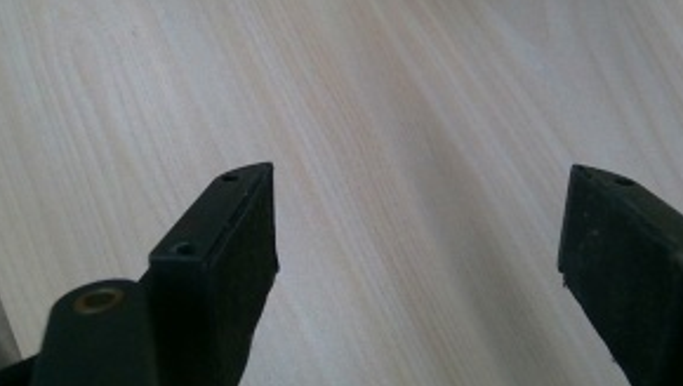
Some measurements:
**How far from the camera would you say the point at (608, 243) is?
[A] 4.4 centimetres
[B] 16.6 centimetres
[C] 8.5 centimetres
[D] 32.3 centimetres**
C

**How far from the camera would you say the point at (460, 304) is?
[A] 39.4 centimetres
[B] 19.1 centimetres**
B

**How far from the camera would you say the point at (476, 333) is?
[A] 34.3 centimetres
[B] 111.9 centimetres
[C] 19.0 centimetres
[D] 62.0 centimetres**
C

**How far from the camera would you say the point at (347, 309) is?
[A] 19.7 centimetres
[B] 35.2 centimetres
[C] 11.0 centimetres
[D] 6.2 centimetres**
A

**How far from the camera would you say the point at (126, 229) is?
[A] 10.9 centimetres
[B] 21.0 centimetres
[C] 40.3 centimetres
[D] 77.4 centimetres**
B

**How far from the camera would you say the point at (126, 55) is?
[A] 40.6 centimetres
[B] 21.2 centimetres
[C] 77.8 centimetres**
B

